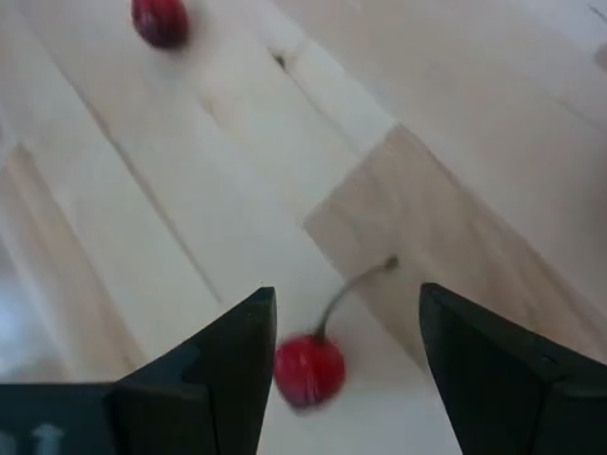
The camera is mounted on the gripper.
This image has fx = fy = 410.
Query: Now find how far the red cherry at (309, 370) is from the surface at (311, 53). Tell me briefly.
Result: Close to 0.103 m.
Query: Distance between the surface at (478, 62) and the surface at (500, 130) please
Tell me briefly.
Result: Just about 0.021 m.
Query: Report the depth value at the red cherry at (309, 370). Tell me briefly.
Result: Looks like 0.113 m.
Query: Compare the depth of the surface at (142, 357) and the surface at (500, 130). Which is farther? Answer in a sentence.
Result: The surface at (142, 357) is farther.
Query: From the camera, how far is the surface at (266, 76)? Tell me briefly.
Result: Roughly 0.148 m.
